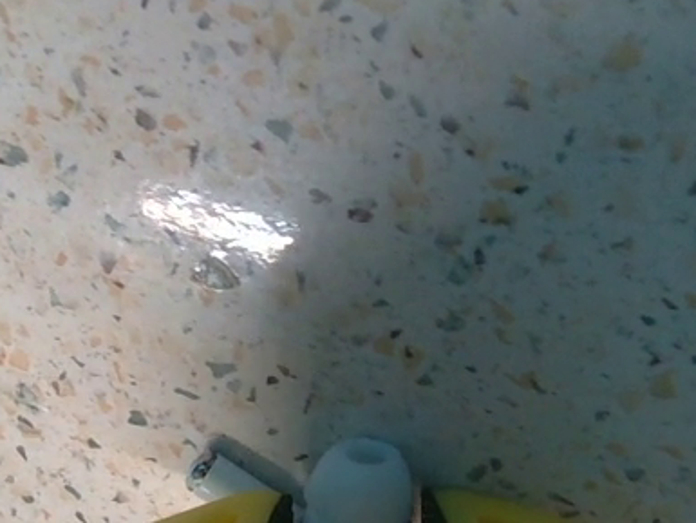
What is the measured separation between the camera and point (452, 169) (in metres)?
0.073

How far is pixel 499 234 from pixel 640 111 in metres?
0.018

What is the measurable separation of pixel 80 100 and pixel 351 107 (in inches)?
1.30

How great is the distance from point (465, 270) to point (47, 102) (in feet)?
0.173

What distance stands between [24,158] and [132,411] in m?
0.038

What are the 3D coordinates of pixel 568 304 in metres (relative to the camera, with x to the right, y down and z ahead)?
(0.023, 0.005, 0.075)

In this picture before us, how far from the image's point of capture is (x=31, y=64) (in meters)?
0.082

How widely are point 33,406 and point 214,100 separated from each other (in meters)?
0.058

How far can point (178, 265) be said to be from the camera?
8.7cm

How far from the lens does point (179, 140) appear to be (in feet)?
0.264

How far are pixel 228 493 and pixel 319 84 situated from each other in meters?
0.060

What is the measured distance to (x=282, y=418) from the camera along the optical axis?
93 millimetres

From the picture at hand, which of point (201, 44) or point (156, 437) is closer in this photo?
point (201, 44)

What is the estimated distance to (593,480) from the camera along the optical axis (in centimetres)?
8.3

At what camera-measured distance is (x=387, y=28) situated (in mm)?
69

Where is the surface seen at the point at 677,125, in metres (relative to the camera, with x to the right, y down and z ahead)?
(0.030, -0.013, 0.065)

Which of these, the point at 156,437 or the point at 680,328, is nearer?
the point at 680,328

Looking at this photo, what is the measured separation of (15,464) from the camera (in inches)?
4.42

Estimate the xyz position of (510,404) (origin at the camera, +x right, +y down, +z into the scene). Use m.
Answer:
(0.019, 0.017, 0.082)

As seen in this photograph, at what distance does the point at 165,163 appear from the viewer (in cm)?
8.2
